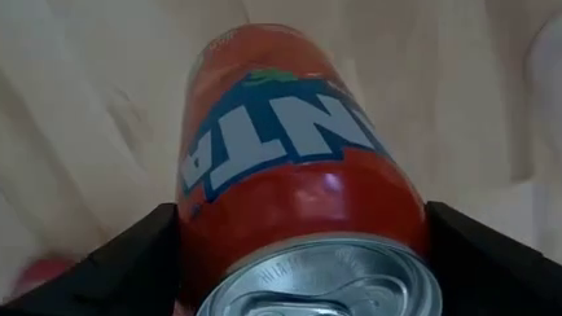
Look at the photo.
| closest to lens, the spot at <444, 181> or the spot at <154, 231> | the spot at <154, 231> |
| the spot at <378, 58> compared to the spot at <233, 178>, nearer | the spot at <233, 178> |
| the spot at <326, 38> z distance from camera | 22.5 centimeters |
| camera-nearest of the spot at <27, 109> and the spot at <320, 105> | the spot at <320, 105> |
